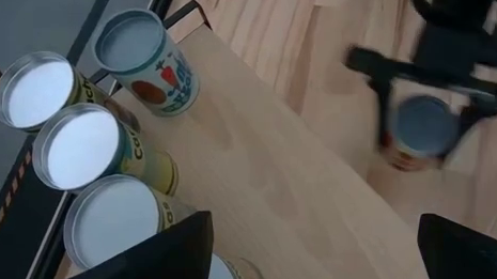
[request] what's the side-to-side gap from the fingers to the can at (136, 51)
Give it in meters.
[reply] left 0.142
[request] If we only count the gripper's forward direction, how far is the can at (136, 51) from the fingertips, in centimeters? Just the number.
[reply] 20.8
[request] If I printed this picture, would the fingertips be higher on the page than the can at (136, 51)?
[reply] no
